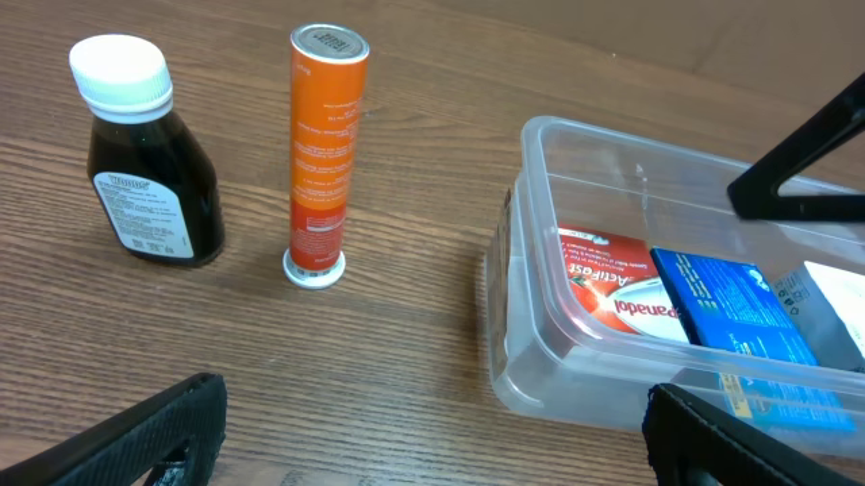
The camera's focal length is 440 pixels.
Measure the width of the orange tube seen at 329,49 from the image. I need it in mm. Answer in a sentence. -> The breadth of the orange tube seen at 329,49 is about 25 millimetres.
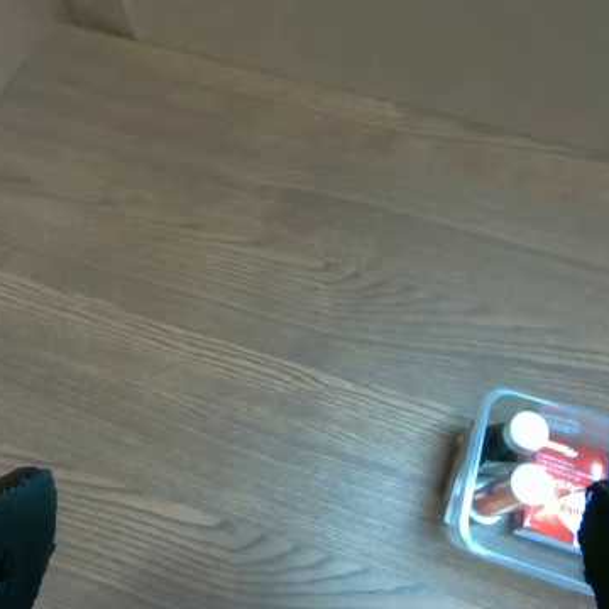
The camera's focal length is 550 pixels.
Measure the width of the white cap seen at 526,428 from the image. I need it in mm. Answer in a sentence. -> The breadth of the white cap seen at 526,428 is about 34 millimetres.
